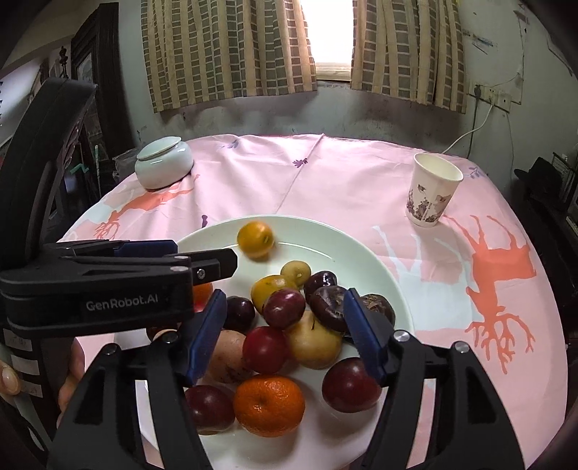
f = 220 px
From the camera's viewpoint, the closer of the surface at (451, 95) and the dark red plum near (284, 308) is the dark red plum near (284, 308).
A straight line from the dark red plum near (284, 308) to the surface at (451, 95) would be 90.8 cm long.
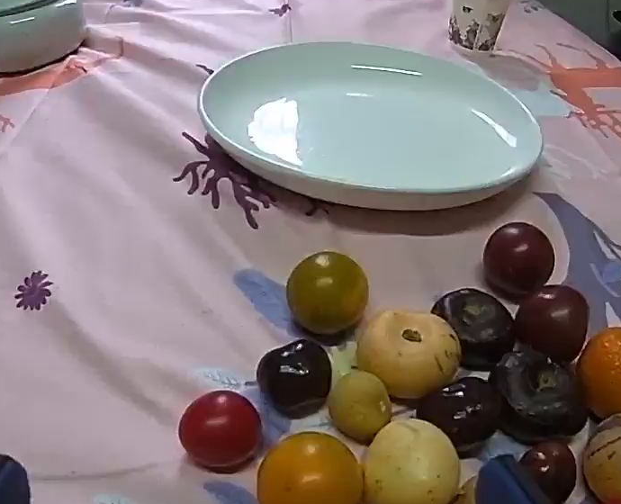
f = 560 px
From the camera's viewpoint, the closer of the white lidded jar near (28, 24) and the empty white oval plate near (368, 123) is the empty white oval plate.
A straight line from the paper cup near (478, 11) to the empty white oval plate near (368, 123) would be 24.3 cm long.
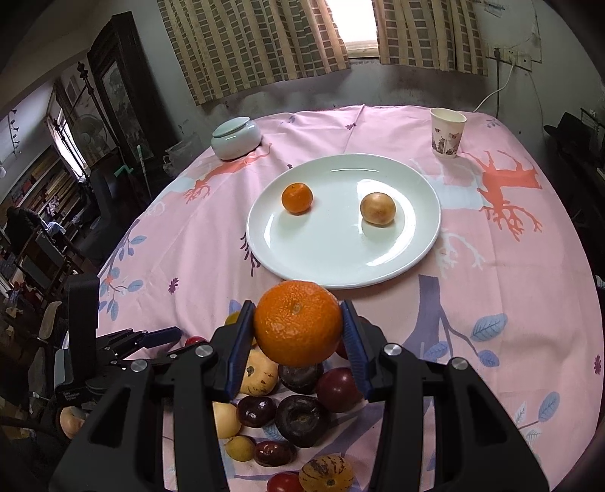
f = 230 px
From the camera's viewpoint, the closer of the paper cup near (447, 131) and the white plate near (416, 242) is the white plate.
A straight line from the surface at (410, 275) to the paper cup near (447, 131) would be 27.8 cm long.
